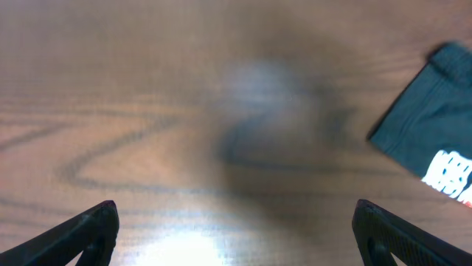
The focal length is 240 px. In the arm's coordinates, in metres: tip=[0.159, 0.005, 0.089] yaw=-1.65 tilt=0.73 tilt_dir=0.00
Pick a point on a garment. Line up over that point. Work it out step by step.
Garment: pixel (422, 134)
Going straight down, the gripper lands at: (242, 212)
Offset right in the image ≈ 0.147 m
Offset up in the image ≈ 0.063 m
Image right, in the arm's axes = (cos(yaw), sin(yaw)) = (cos(-1.65), sin(-1.65)) = (-0.079, -0.997)
Image up, in the arm's axes = (-sin(yaw), cos(yaw)) = (0.997, -0.079)
Move = offset right × image right + offset up × image up = 0.147 × (-0.079, -0.997) + 0.063 × (0.997, -0.079) = (0.051, -0.152) m
Target = tip + move = (0.159, 0.005) + (0.051, -0.152) = (0.210, -0.147) m
Distance to move = √(0.051² + (-0.152)²) = 0.160 m
Already lined up (within 0.02 m)? 0.160 ≥ 0.02, so no
